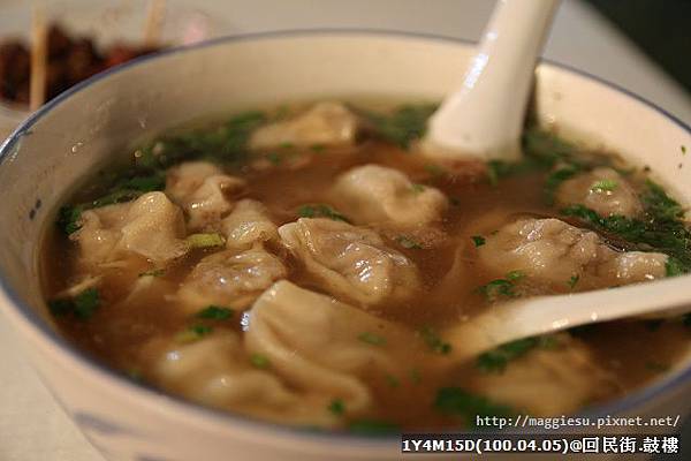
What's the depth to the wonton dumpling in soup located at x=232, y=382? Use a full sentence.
The wonton dumpling in soup located at x=232, y=382 is at a depth of 28.8 centimeters.
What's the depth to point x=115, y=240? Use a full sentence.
Point x=115, y=240 is at a depth of 34.2 centimeters.
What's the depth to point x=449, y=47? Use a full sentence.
Point x=449, y=47 is at a depth of 42.6 centimeters.
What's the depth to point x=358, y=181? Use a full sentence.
Point x=358, y=181 is at a depth of 37.8 centimeters.
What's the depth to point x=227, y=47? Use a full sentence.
Point x=227, y=47 is at a depth of 41.2 centimeters.
